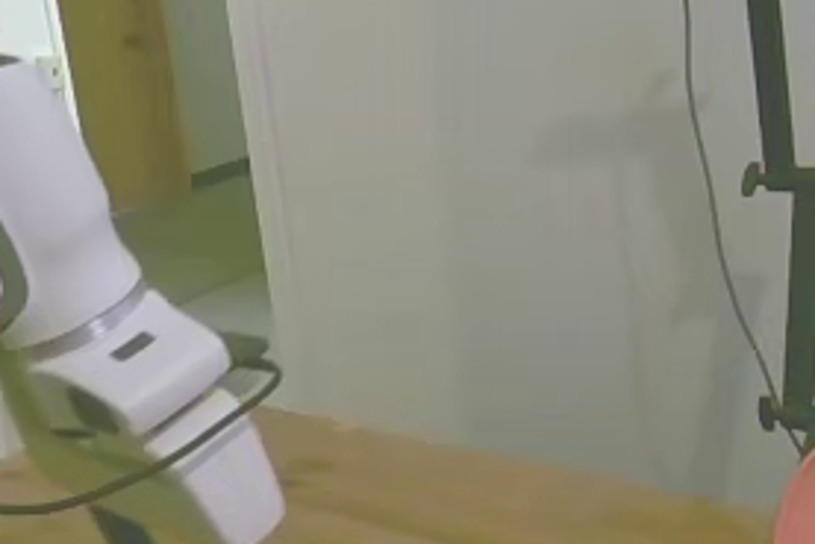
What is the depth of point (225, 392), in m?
0.55
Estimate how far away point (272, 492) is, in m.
0.56
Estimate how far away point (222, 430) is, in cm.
54.0
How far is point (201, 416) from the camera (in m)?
0.54
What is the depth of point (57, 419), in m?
0.56
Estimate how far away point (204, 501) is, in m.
0.53
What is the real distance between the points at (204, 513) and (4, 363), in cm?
12.2
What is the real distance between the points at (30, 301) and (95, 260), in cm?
4.3
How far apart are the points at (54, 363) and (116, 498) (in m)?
0.11
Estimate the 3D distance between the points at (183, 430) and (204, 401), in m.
0.02
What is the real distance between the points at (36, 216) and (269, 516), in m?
0.18
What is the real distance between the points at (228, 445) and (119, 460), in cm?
8.0
